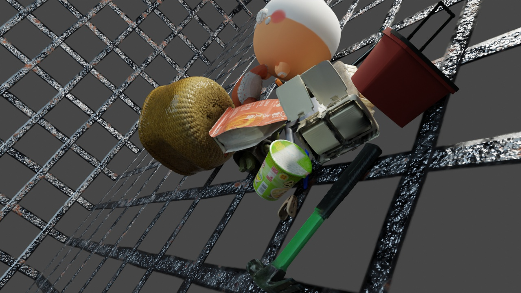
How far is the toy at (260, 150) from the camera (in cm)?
99.3
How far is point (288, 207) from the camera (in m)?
0.737
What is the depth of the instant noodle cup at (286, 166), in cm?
78.5
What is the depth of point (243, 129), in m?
0.898
